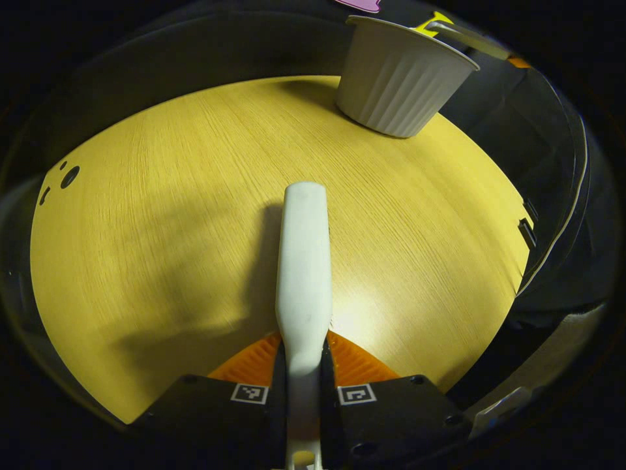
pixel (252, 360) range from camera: 0.089 meters
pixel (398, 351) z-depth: 0.149 meters
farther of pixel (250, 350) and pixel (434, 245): pixel (434, 245)
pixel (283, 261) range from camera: 0.117 meters
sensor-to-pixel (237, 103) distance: 0.227 meters
